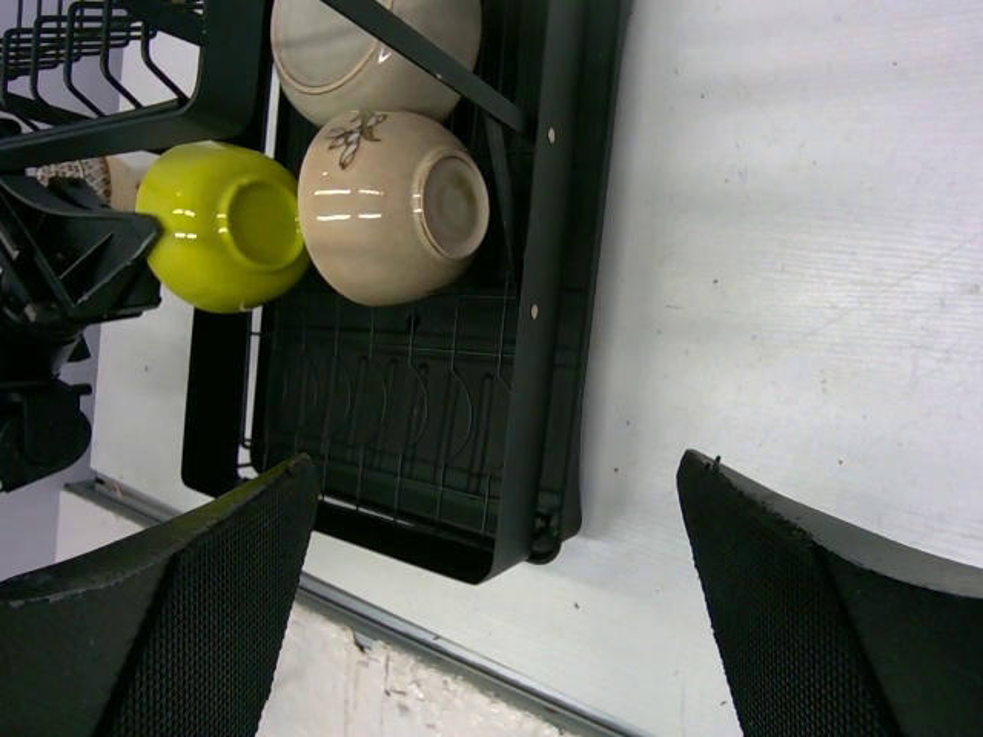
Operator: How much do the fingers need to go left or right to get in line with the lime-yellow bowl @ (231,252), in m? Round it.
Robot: left: 0.16 m
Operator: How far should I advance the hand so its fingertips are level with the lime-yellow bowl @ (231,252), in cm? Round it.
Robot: roughly 21 cm
